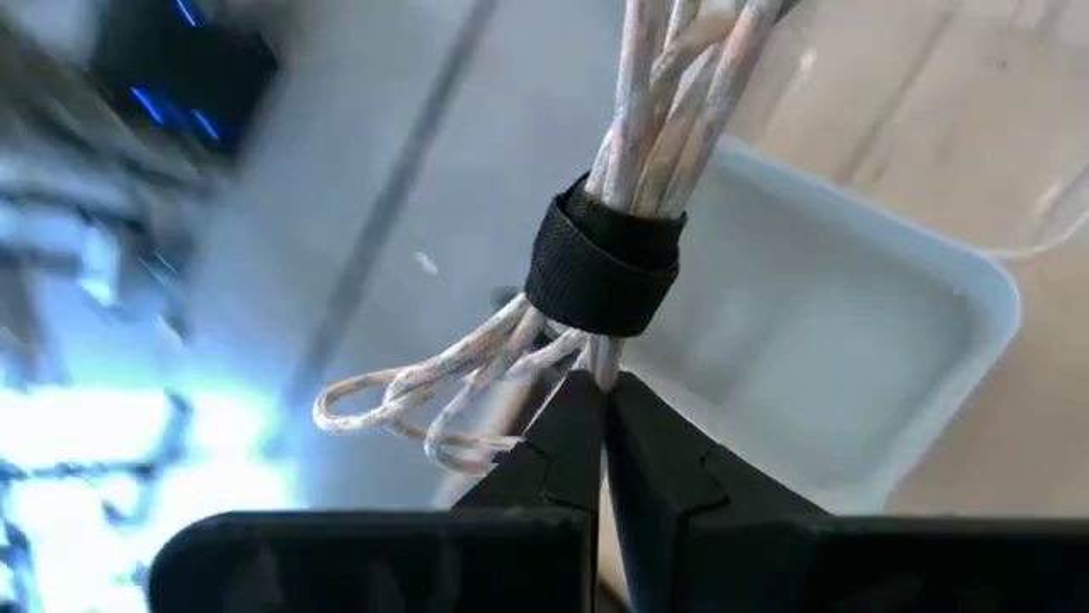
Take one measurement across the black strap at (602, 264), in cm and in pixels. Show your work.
True size ≈ 1.9 cm
Opposite edges: (578, 327), (623, 213)
Size in pixels = √((623 − 578)² + (327 − 213)²) = 123 px
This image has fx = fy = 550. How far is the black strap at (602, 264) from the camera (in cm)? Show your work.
Distance from the camera = focal length × true size ÷ size in pixels = 550 × 1.9 ÷ 123 = 8.5 cm
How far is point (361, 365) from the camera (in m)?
1.81
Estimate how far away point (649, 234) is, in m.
0.09
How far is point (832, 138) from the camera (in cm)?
33.7
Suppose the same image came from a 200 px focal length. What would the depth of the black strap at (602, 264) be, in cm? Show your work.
Distance from the camera = focal length × true size ÷ size in pixels = 200 × 1.9 ÷ 123 = 3.1 cm
